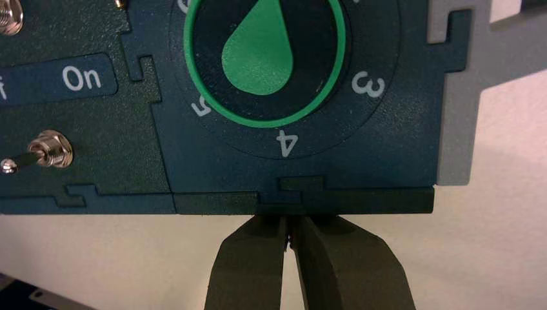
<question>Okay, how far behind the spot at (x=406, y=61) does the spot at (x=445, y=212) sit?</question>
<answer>10 centimetres, approximately.</answer>
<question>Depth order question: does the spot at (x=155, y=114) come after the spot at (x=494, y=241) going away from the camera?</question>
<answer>No</answer>
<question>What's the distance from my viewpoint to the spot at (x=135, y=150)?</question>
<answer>The camera is 10 centimetres from the spot at (x=135, y=150).</answer>
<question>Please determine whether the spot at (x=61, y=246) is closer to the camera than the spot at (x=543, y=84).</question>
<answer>No</answer>
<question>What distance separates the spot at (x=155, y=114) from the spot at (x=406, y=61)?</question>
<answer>About 8 centimetres.</answer>
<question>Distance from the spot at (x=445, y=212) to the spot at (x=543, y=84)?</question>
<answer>My estimate is 9 centimetres.</answer>
